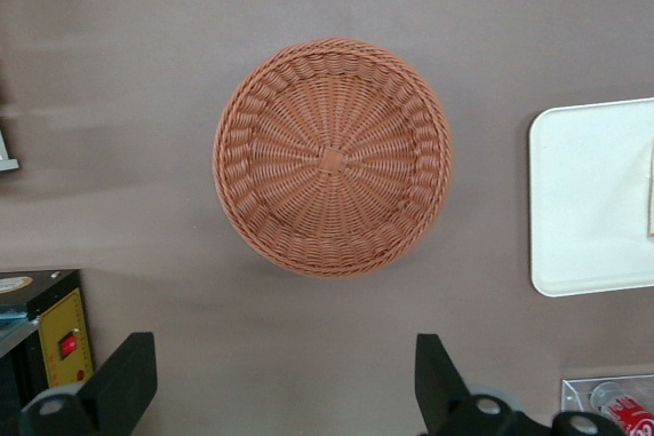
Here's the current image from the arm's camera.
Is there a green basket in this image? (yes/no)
no

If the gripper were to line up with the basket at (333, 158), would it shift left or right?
right

